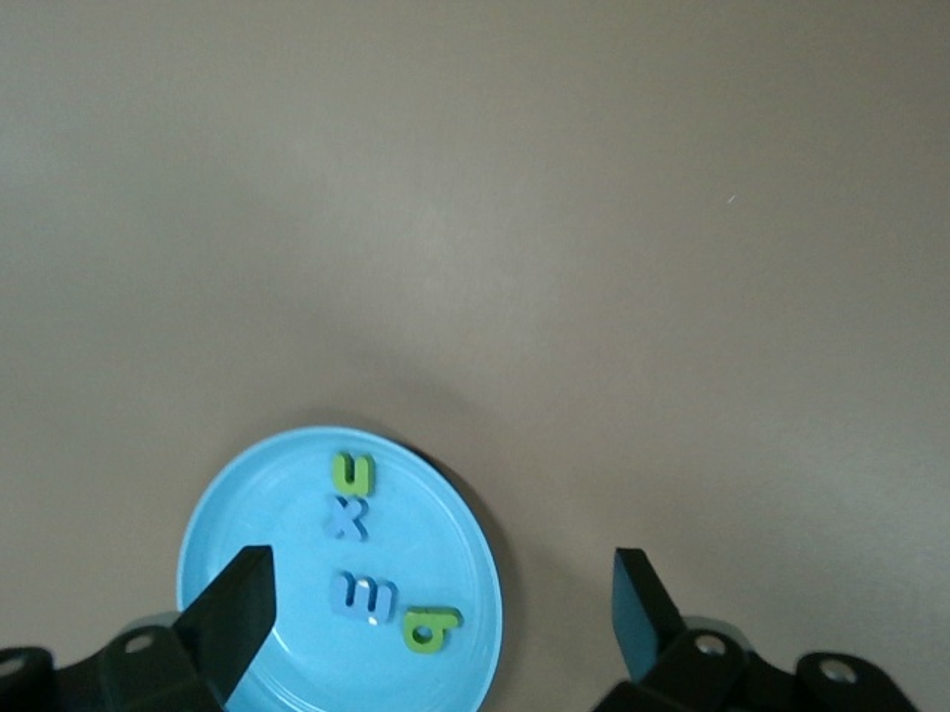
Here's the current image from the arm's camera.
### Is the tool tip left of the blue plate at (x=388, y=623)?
no

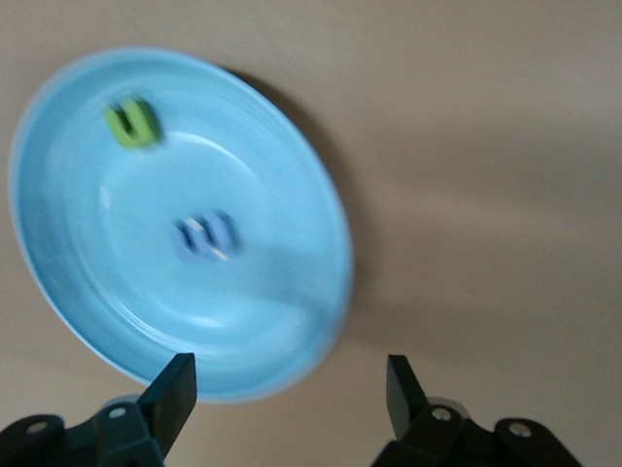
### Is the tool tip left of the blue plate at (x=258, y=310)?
no

